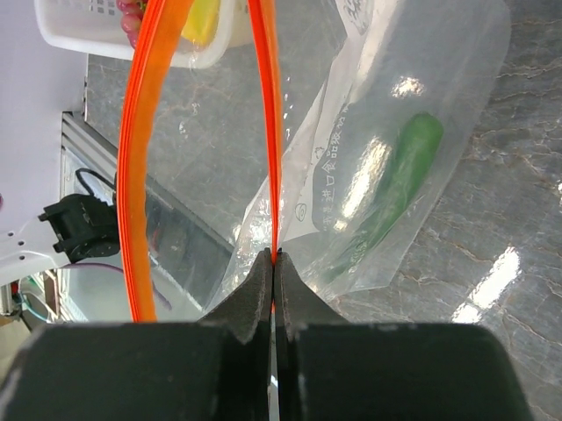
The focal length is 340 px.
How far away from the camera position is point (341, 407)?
29 mm

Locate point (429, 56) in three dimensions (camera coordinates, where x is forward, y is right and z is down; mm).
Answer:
(281, 124, -128)

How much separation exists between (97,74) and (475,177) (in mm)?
598

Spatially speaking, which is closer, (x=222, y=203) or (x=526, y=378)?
(x=526, y=378)

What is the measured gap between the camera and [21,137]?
0.655m

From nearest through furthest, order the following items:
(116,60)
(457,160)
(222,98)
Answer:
1. (457,160)
2. (222,98)
3. (116,60)

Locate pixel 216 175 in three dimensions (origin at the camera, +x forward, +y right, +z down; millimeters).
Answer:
(462, -84, -48)

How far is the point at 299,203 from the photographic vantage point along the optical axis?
1.195ft

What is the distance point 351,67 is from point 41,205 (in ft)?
2.471

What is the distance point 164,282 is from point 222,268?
0.160 m

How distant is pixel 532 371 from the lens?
0.288 metres

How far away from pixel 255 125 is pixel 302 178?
0.095 m

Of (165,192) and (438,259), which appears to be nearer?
(438,259)

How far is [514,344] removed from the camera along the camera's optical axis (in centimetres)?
29.2

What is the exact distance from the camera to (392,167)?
31.3 cm

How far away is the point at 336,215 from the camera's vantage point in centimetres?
35.2

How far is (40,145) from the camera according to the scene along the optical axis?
0.690 metres
